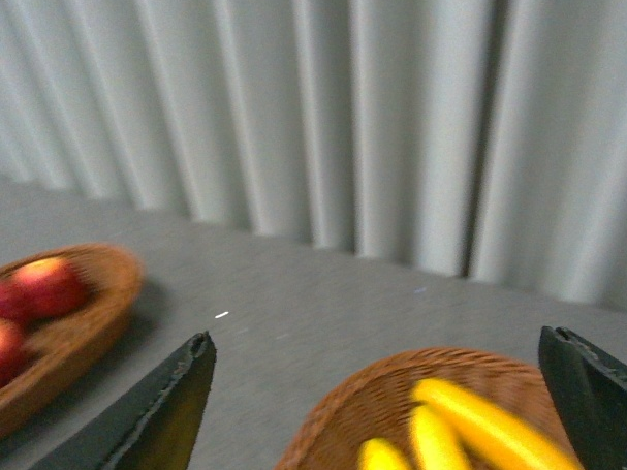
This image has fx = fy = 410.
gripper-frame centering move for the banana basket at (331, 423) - 8 mm left / 219 mm down
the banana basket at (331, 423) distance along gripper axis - 141 mm
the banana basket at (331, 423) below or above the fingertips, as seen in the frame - below
